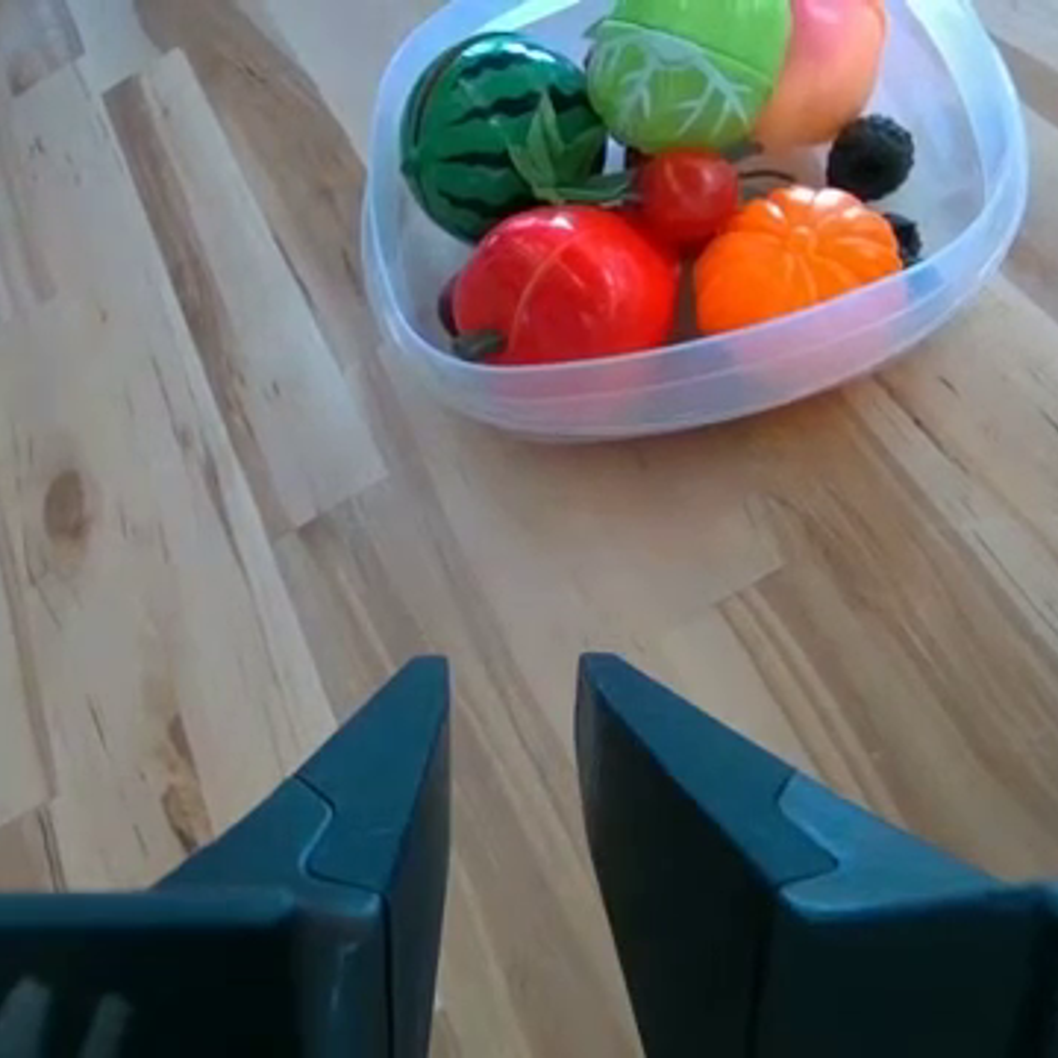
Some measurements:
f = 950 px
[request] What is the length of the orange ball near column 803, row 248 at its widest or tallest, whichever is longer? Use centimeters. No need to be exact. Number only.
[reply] 5
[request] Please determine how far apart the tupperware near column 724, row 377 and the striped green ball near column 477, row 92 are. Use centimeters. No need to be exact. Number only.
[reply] 11
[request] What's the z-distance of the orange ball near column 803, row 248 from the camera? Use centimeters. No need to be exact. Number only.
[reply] 25
